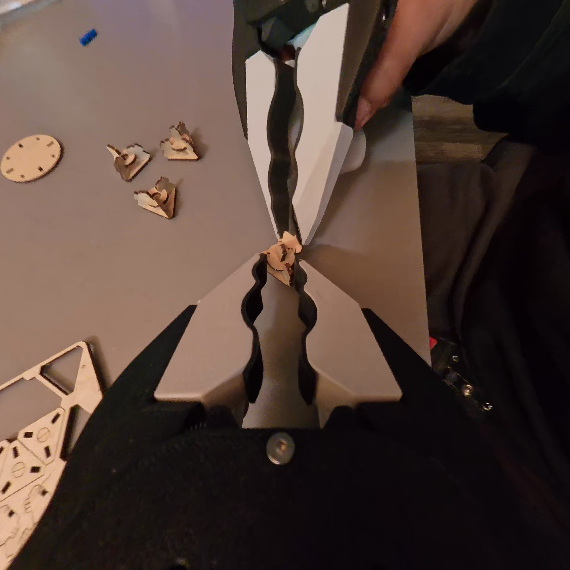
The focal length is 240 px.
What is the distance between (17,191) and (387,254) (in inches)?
12.41

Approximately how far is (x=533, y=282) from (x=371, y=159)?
15.4cm

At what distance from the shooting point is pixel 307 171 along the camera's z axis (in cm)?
12.4

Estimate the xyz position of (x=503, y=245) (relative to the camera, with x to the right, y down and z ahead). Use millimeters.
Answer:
(200, -36, 219)

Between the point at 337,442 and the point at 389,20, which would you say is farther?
the point at 389,20

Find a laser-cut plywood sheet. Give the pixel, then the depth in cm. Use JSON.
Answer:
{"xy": [40, 432], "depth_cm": 14.3}

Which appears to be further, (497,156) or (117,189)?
(497,156)

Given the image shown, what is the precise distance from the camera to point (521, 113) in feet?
0.725

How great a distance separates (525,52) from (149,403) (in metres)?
0.286

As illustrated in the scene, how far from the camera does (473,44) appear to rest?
14.8cm

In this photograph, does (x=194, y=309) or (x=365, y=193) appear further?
(x=365, y=193)

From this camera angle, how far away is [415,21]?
0.118m

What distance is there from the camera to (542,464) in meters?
0.172

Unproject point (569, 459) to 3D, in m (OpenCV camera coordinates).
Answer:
(0.186, 0.114, 0.156)

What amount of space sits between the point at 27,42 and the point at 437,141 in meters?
1.282

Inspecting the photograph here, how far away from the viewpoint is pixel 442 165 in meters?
0.285

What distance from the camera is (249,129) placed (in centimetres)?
14.5

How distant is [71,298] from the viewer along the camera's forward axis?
17.5 cm

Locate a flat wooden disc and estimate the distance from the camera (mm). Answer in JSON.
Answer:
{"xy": [31, 158], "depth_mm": 216}

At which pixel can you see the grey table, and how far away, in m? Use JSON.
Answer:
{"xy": [123, 262], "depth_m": 0.182}

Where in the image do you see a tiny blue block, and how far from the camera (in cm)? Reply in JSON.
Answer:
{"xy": [88, 37], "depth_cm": 26.7}
